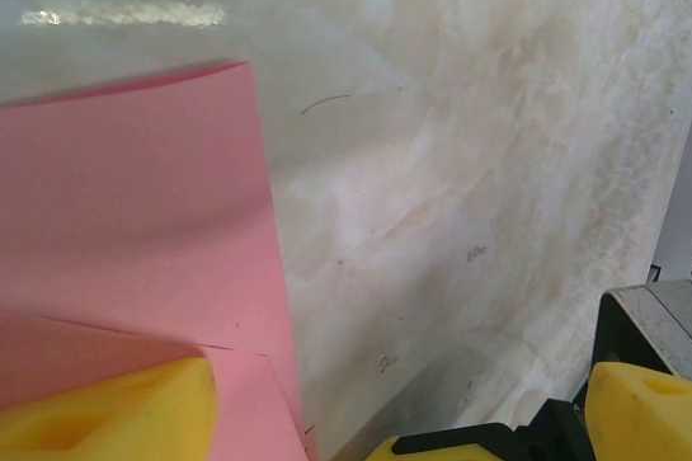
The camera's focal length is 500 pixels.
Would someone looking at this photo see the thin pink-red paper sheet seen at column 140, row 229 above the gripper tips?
Yes.
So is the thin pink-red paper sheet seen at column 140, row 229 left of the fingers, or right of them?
Relative to my fingers, the thin pink-red paper sheet seen at column 140, row 229 is on my left.
